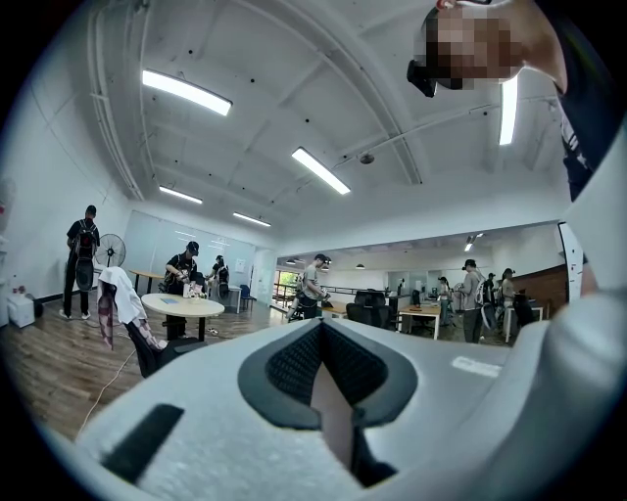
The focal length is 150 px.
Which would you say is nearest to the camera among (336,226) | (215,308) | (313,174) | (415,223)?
(215,308)

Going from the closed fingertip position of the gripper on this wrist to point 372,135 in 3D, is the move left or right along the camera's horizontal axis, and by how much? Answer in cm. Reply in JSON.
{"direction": "right", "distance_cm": 94.9}

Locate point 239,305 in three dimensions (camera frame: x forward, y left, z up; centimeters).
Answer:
(404.6, 238.0, -175.9)

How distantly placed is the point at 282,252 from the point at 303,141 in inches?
169.37

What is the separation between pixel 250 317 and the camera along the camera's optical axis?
3.740 m

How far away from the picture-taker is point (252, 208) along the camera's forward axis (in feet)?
16.922

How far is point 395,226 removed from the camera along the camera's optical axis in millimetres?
2993

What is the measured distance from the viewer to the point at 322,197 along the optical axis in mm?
4369

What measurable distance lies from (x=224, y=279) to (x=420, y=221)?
4.835 m

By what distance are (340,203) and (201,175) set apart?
4221 mm

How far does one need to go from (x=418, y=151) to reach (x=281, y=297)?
5992mm

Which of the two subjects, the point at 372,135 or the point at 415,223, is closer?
the point at 372,135

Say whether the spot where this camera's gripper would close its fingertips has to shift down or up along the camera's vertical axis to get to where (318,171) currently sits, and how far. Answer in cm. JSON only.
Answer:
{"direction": "up", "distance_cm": 123.2}

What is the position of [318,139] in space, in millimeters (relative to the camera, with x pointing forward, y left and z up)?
(2392, -27, 2044)

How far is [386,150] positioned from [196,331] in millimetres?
4926

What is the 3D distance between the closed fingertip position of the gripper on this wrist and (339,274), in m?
6.534

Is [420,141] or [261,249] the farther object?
[261,249]

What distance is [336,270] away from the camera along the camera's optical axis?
21.760 feet

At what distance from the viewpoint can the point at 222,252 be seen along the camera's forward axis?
463.9cm

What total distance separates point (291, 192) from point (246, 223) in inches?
86.51

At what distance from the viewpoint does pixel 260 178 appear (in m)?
3.705

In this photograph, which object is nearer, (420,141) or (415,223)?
(420,141)

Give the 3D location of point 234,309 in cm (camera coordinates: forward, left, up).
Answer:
(415.2, 263.7, -195.9)

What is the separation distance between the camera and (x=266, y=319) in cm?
390.7

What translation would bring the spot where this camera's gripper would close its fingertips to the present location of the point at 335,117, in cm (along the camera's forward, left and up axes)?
(179.9, -28.3, 216.2)

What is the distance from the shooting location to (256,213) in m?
5.470

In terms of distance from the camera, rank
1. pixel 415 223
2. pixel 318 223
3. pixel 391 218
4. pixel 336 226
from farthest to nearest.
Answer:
pixel 318 223 → pixel 336 226 → pixel 391 218 → pixel 415 223
